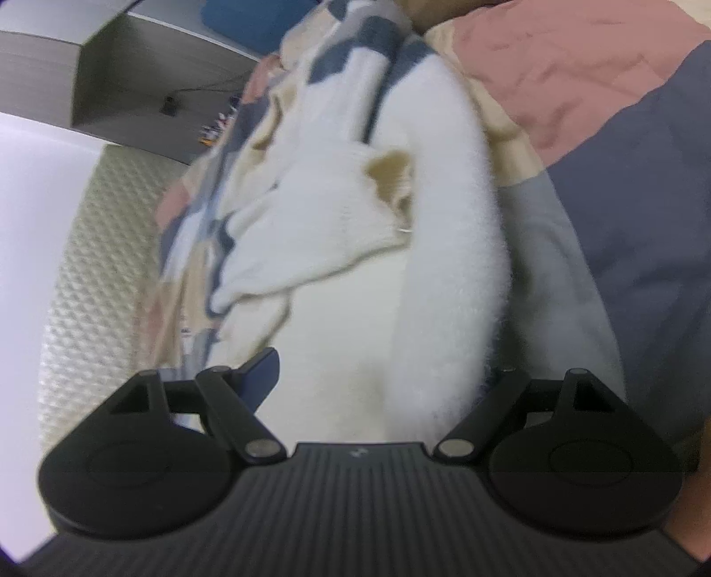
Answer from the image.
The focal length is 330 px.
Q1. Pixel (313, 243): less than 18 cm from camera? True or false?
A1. false

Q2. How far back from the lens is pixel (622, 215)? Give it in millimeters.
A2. 103 mm

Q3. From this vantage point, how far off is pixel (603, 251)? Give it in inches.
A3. 4.3 in

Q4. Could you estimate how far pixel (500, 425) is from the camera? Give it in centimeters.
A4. 6.1 cm

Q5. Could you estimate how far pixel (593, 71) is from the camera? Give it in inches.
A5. 4.5 in

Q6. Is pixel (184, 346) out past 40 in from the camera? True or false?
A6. false

